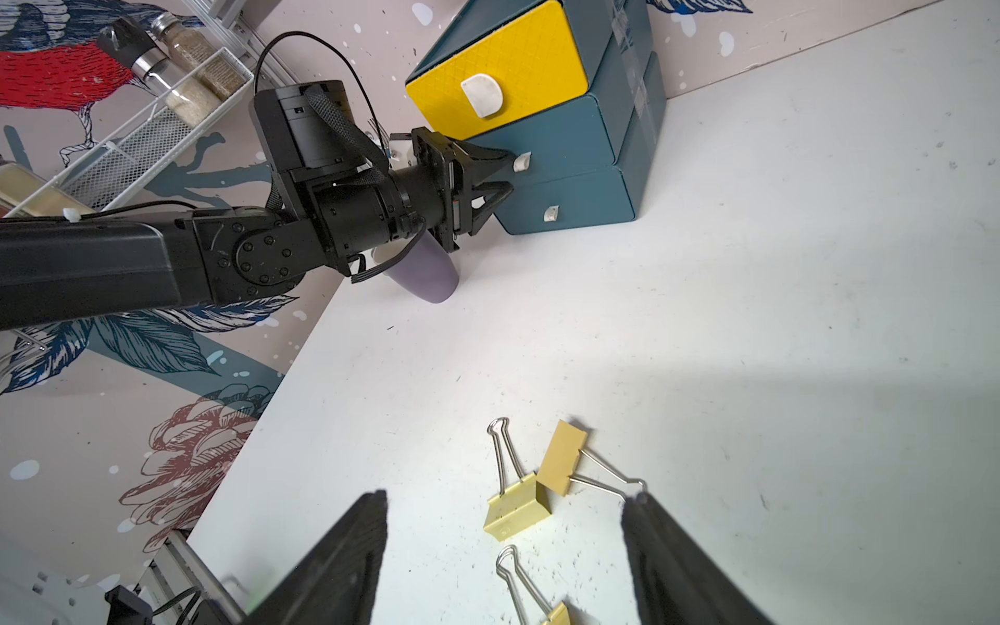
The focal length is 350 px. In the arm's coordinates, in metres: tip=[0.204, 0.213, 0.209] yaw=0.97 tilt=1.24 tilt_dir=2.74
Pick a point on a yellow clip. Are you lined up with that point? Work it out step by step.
Yellow clip: pixel (519, 506)
Going straight down, the gripper lands at: (657, 589)
Gap right in the picture: about -0.087 m
Gap up in the picture: about 0.049 m
Picture right, in the arm's axes = (cos(yaw), sin(yaw)) = (cos(0.97), sin(0.97)) = (0.565, 0.825)
Picture up, in the arm's axes = (-sin(yaw), cos(yaw)) = (-0.825, 0.565)
Move = gap right * picture right + gap up * picture up = -0.087 * (0.565, 0.825) + 0.049 * (-0.825, 0.565) = (-0.090, -0.044) m
Goal = tip + move = (0.204, 0.213) + (-0.090, -0.044) = (0.114, 0.169) m
Length of the move = sqrt((-0.090)^2 + (-0.044)^2) = 0.100 m
Lined up (within 0.02 m)? 0.100 >= 0.02, so no
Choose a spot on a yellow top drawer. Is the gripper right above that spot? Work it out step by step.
Yellow top drawer: pixel (525, 55)
Going straight down, the gripper lands at: (657, 589)
Gap right in the picture: about 0.021 m (measured parallel to the ground, though from here the point appears left of the landing spot)
Gap up in the picture: about 0.319 m
Picture right, in the arm's axes = (cos(yaw), sin(yaw)) = (cos(0.97), sin(0.97)) = (0.565, 0.825)
Picture up, in the arm's axes = (-sin(yaw), cos(yaw)) = (-0.825, 0.565)
Move = gap right * picture right + gap up * picture up = 0.021 * (0.565, 0.825) + 0.319 * (-0.825, 0.565) = (-0.251, 0.198) m
Goal = tip + move = (0.204, 0.213) + (-0.251, 0.198) = (-0.047, 0.411) m
Length of the move = sqrt((-0.251)^2 + 0.198^2) = 0.320 m
Lined up (within 0.02 m)? 0.320 >= 0.02, so no
